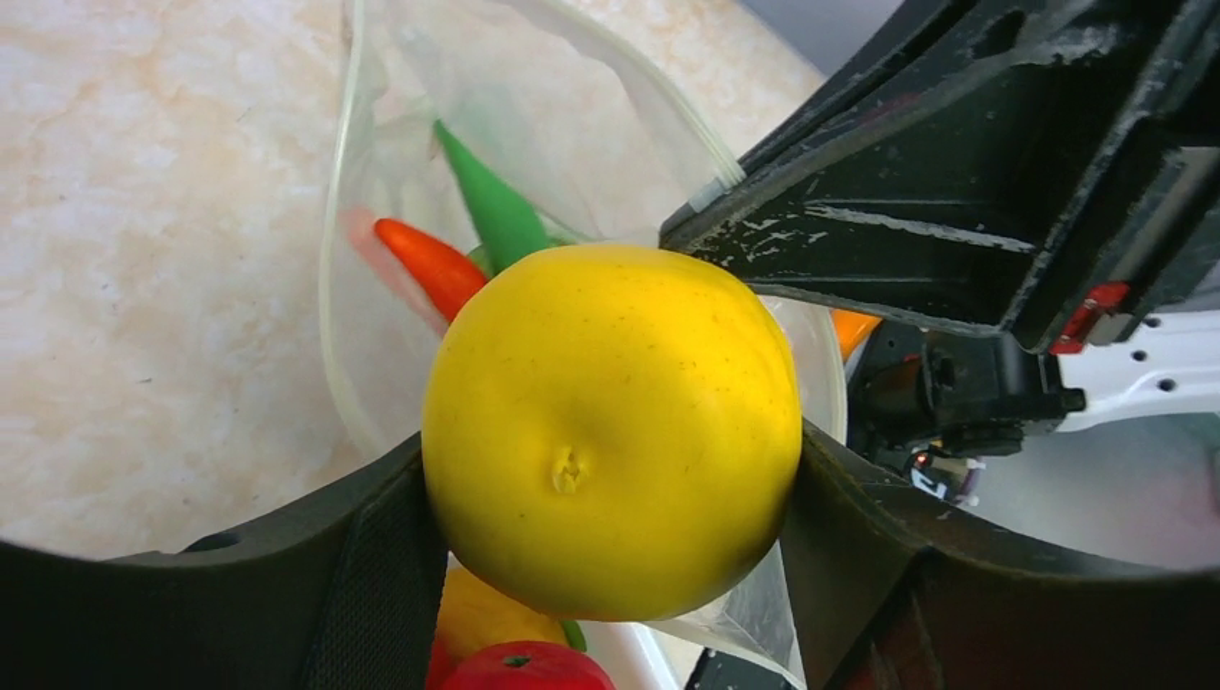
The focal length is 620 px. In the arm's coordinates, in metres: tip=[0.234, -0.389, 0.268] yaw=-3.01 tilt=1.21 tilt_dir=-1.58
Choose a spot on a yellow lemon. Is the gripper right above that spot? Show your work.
Yellow lemon: pixel (612, 401)
Going straight down, the gripper lands at: (620, 425)
Error right in the image ≈ -0.019 m
Error up in the image ≈ -0.006 m, after correcting for the viewing angle (in raw pixels, the point is above the landing spot)
Image right, in the arm's axes = (cos(yaw), sin(yaw)) = (cos(-3.01), sin(-3.01)) = (-0.991, -0.131)
Image up, in the arm's axes = (-sin(yaw), cos(yaw)) = (0.131, -0.991)
Move = error right × image right + error up × image up = -0.019 × (-0.991, -0.131) + (-0.006) × (0.131, -0.991) = (0.018, 0.008) m
New position = tip + move = (0.234, -0.389) + (0.018, 0.008) = (0.252, -0.381) m
Length of the move = √(0.018² + 0.008²) = 0.01970 m
Lined up (within 0.02 m)? 0.01970 < 0.02, so yes
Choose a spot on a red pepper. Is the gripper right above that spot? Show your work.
Red pepper: pixel (540, 661)
Going straight down, the gripper lands at: (620, 425)
Error right in the image ≈ 0.008 m, after correcting for the viewing angle (in raw pixels, the point is left of the landing spot)
Error up in the image ≈ -0.068 m
Image right, in the arm's axes = (cos(yaw), sin(yaw)) = (cos(-3.01), sin(-3.01)) = (-0.991, -0.131)
Image up, in the arm's axes = (-sin(yaw), cos(yaw)) = (0.131, -0.991)
Move = error right × image right + error up × image up = 0.008 × (-0.991, -0.131) + (-0.068) × (0.131, -0.991) = (-0.017, 0.066) m
New position = tip + move = (0.234, -0.389) + (-0.017, 0.066) = (0.217, -0.323) m
Length of the move = √((-0.017)² + 0.066²) = 0.068 m
Lined up (within 0.02 m)? 0.068 ≥ 0.02, so no
